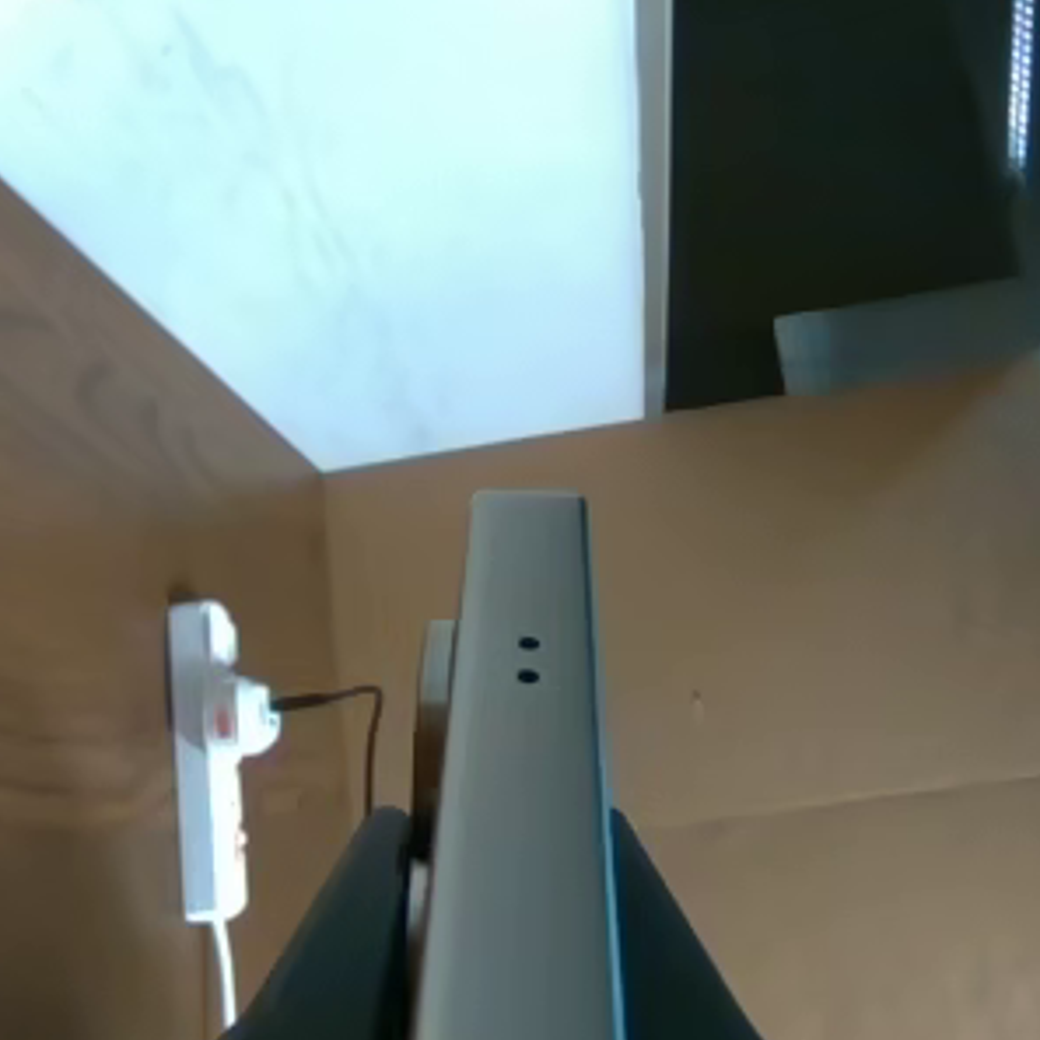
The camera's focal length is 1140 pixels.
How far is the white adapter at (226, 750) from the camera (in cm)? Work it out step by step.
True size ≈ 20.6 cm
Edges: (217, 605), (238, 916)
Size in the image = √((238 - 217)² + (916 - 605)²) = 312 px
Distance from the camera = focal length · true size / size in the image = 1140 · 20.6 / 312 = 75.3 cm
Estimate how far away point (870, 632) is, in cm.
110.1
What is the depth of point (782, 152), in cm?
79.8
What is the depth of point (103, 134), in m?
0.605
